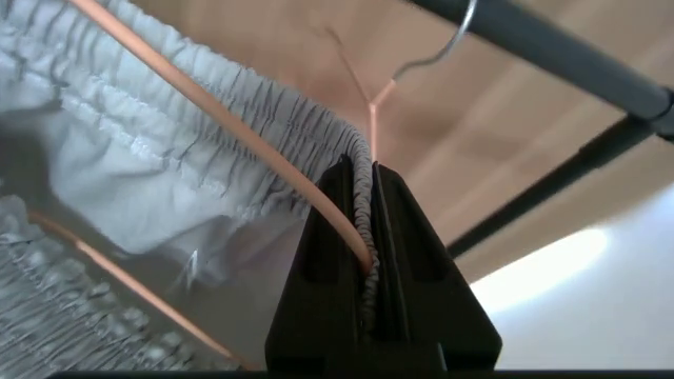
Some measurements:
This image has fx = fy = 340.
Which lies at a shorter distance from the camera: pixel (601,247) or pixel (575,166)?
Pixel (575,166).
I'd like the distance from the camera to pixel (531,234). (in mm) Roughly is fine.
About 982 millimetres.
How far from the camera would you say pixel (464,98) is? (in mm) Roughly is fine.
About 629 millimetres.
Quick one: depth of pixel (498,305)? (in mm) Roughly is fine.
About 1156 millimetres.
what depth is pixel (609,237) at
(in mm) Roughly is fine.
About 848 millimetres.
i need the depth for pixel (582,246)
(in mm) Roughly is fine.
About 908 millimetres.
